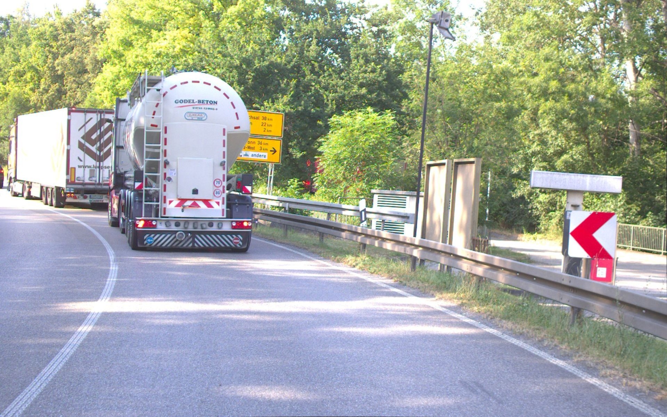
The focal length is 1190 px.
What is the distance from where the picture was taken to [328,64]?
55.1 meters

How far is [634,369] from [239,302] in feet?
19.7

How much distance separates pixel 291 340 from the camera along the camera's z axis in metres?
11.3

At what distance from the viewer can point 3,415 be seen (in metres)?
7.60

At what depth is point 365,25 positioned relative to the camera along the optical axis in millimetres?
58289

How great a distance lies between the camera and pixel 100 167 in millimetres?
46345

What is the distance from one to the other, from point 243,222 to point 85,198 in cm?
2324

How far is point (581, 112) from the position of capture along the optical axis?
47096 millimetres

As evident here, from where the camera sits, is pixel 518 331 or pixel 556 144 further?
pixel 556 144

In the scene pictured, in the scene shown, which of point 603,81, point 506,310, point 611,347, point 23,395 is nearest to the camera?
point 23,395

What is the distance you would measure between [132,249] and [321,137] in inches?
1168

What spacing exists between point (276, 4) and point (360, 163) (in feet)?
46.1

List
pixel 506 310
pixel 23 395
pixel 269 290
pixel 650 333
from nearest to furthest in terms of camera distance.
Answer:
pixel 23 395 → pixel 650 333 → pixel 506 310 → pixel 269 290

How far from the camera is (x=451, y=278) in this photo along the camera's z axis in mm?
17527

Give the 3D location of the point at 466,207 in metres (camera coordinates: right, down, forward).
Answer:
(2.44, 0.06, 21.49)

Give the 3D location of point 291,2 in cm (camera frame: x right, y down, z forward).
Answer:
(-191, -958, 5682)

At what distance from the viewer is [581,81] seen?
46959 millimetres

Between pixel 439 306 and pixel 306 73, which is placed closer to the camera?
pixel 439 306

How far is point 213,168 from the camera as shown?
24463 millimetres

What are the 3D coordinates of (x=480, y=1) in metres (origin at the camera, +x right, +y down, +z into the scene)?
(8.26, -11.14, 66.01)

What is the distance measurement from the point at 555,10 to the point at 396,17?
8.07 m

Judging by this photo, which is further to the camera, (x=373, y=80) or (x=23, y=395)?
(x=373, y=80)

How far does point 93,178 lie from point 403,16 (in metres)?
19.3
